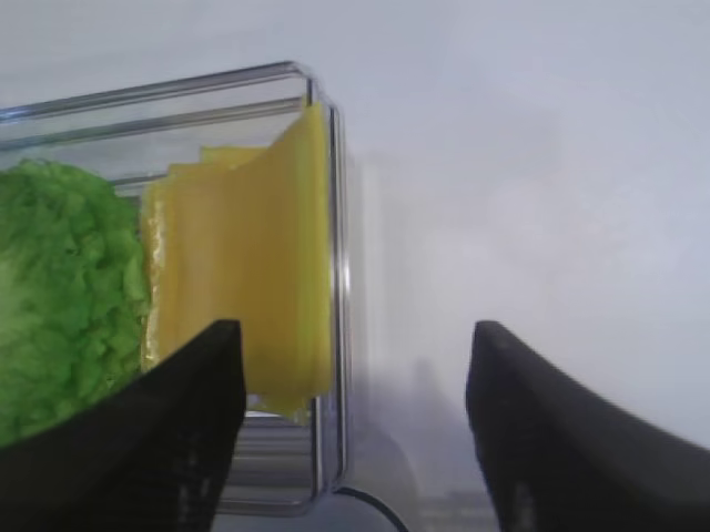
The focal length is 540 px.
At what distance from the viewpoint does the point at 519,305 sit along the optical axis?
0.685ft

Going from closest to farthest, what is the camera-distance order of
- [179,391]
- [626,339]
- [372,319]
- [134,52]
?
[179,391], [626,339], [372,319], [134,52]

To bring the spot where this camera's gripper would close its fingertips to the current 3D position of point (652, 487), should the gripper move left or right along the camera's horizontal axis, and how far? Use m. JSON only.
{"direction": "right", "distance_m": 0.031}

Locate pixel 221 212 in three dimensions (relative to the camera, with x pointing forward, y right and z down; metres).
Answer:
(0.202, -0.051, -0.014)

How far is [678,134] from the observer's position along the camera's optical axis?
0.203 m

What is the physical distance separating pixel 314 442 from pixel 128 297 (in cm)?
10.8

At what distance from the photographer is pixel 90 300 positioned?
0.215 meters

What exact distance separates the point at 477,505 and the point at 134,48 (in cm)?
26.0

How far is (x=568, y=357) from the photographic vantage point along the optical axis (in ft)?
0.662

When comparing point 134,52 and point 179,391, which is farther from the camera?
point 134,52

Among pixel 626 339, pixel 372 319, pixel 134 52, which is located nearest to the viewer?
pixel 626 339

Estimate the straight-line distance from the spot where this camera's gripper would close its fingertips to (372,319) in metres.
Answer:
0.101

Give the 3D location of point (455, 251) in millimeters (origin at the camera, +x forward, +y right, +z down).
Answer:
(218, 39, 1)

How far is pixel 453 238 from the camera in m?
0.219

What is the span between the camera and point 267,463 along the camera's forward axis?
0.201 meters

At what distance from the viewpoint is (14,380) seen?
0.702 ft

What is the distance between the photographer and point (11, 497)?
0.052 meters

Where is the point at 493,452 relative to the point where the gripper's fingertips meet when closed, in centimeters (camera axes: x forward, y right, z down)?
(-1.7, 2.7, 1.4)

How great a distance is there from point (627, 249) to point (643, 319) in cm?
2.6

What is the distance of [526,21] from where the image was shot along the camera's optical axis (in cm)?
22.4

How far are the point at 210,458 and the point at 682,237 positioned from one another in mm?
179

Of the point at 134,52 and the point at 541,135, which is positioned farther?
the point at 134,52

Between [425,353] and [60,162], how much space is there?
0.178 m

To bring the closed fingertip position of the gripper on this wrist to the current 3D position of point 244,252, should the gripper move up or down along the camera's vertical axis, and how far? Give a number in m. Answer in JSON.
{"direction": "up", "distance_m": 0.024}

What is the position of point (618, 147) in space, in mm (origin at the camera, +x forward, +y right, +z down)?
(208, 99, -39)

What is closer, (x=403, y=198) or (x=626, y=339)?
(x=626, y=339)

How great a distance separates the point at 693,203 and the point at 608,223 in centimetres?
2.9
